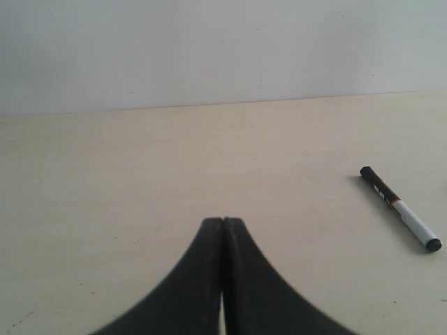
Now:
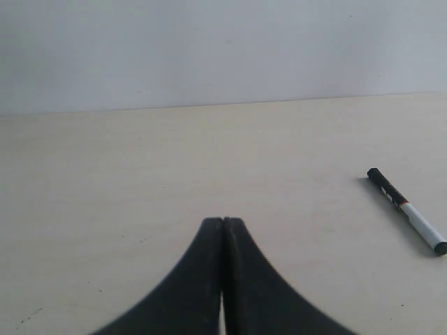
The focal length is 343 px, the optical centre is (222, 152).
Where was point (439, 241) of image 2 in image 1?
[431, 237]
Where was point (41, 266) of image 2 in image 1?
[33, 269]
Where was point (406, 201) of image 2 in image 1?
[398, 198]
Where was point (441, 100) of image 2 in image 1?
[433, 98]
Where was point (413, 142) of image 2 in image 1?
[405, 140]
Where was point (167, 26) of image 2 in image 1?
[160, 26]
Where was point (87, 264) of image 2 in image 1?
[80, 267]
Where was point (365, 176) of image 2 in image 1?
[358, 174]
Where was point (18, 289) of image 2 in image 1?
[10, 293]
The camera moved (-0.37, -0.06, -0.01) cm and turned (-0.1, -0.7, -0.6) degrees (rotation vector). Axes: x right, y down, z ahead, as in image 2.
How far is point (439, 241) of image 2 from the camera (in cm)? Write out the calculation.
In image 1: (431, 237)
Lens distortion: small
Corrected for the turn = (431, 237) rotated by (0.1, 0.7, 0.6) degrees = (436, 239)
Parallax in x = 436 − 439 = -3 px, too small to triangulate
Depth by eye ≈ 36.2 cm
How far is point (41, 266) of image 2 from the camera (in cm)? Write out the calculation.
In image 1: (33, 269)
Lens distortion: small
Corrected for the turn = (33, 269) rotated by (0.1, 0.7, 0.6) degrees = (37, 266)
Parallax in x = 37 − 41 = -4 px, too small to triangulate
Depth by eye ≈ 34.5 cm
